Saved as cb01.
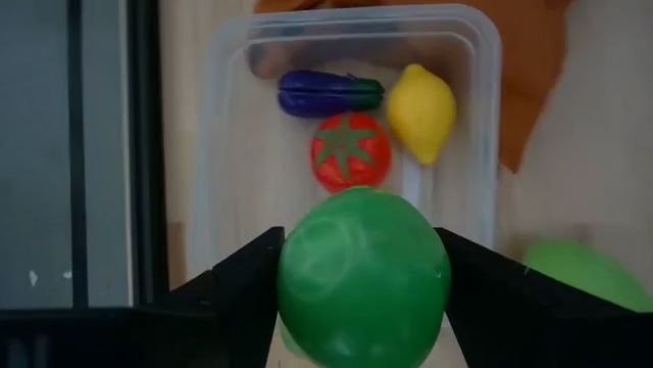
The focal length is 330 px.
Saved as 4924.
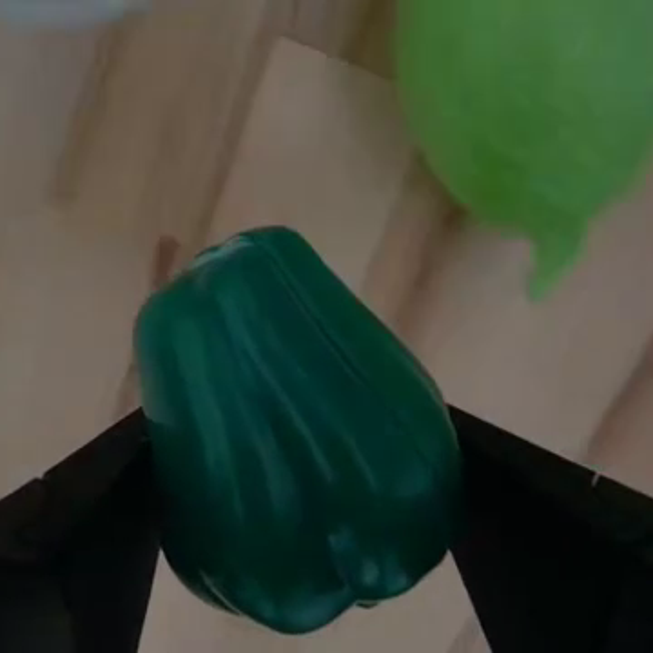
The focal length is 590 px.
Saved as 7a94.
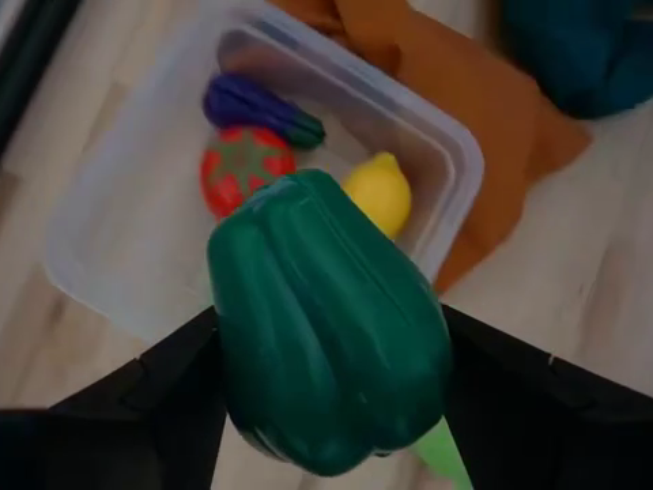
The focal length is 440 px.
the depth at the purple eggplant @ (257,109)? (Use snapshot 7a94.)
I'd say 24.6 centimetres.
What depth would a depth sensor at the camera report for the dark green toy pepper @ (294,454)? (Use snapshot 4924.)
Estimated at 7.0 centimetres.
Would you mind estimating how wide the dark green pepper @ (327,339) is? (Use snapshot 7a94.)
About 3.9 centimetres.
